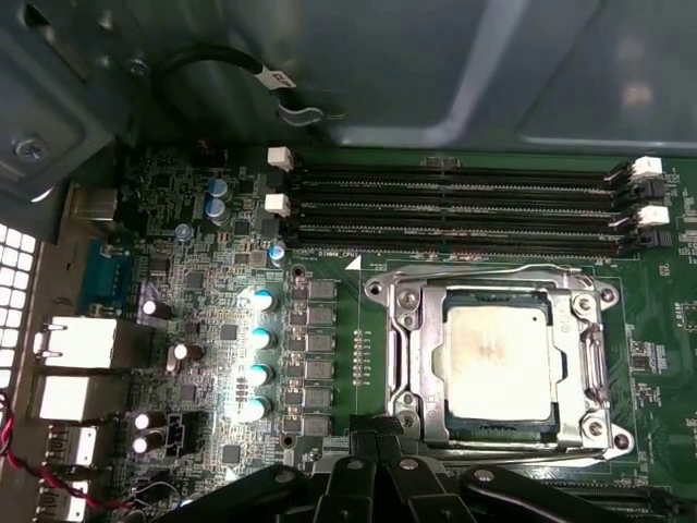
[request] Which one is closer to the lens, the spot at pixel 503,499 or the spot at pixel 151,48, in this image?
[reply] The spot at pixel 503,499
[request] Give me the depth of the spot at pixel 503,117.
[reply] 0.17 meters
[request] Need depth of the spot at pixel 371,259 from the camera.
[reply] 0.18 meters
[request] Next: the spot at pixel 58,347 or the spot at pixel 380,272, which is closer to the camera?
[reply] The spot at pixel 58,347
